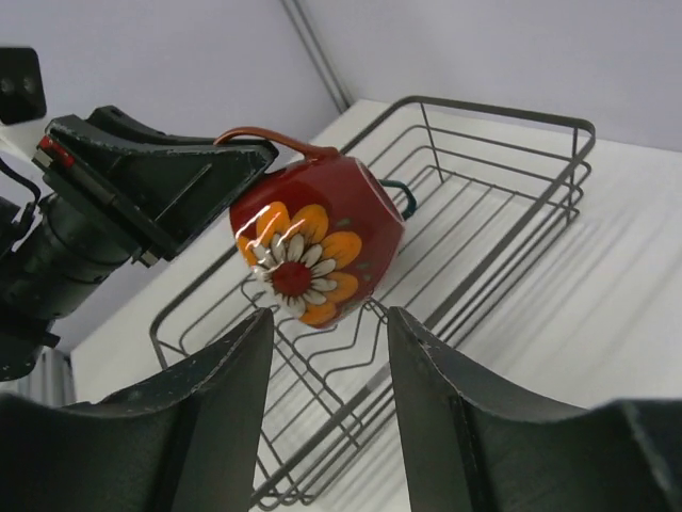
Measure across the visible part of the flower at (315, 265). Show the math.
Physical span ≈ 7.2 cm
Endpoints: (261, 211), (347, 297)
Span in the image = sqrt((347 - 261)^2 + (297 - 211)^2) = 122 px
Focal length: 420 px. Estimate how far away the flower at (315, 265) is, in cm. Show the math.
Distance = focal length * physical span / span in the image = 420 * 7.2 / 122 = 24.8 cm
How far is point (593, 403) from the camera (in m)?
0.309
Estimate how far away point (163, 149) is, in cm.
24.4
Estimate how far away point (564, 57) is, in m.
0.435
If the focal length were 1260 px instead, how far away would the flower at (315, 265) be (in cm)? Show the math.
Distance = focal length * physical span / span in the image = 1260 * 7.2 / 122 = 74.4 cm
